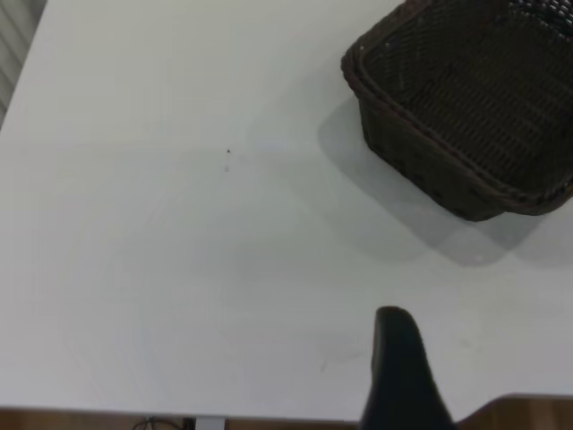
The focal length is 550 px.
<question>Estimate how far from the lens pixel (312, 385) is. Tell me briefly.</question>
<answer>The camera is separated from pixel (312, 385) by 41.2 cm.</answer>
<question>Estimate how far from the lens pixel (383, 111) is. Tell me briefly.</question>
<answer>The camera is separated from pixel (383, 111) by 41.1 cm.</answer>
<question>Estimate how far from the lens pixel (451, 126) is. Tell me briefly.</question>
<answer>The camera is separated from pixel (451, 126) by 51.6 cm.</answer>
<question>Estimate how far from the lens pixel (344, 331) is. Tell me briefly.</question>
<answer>The camera is separated from pixel (344, 331) by 43.1 cm.</answer>
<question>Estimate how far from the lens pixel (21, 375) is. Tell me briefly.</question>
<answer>The camera is separated from pixel (21, 375) by 41.5 cm.</answer>
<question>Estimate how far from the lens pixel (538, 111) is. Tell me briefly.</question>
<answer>The camera is separated from pixel (538, 111) by 51.9 cm.</answer>
